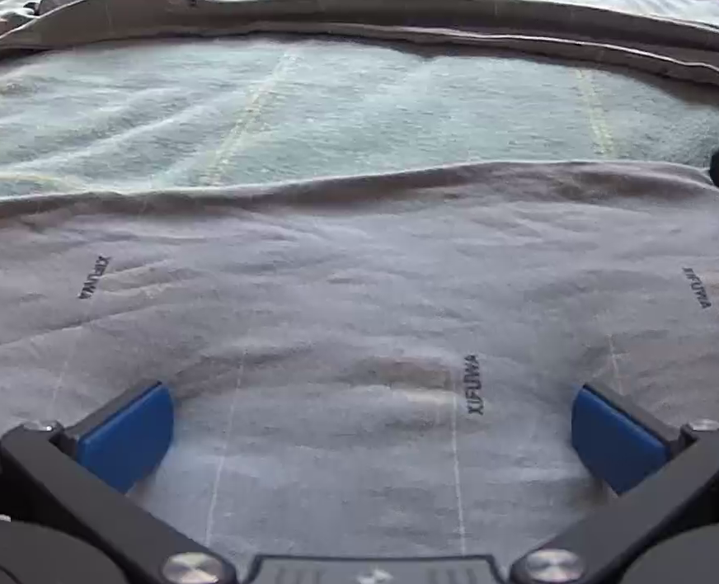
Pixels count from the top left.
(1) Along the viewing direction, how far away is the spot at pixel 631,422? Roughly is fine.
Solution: 0.11 m
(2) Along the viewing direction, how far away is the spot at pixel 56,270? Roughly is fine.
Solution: 0.18 m
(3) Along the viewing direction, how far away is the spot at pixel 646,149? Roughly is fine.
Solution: 0.25 m
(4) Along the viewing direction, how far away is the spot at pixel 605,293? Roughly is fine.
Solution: 0.18 m
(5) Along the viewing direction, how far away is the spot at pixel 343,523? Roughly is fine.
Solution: 0.13 m
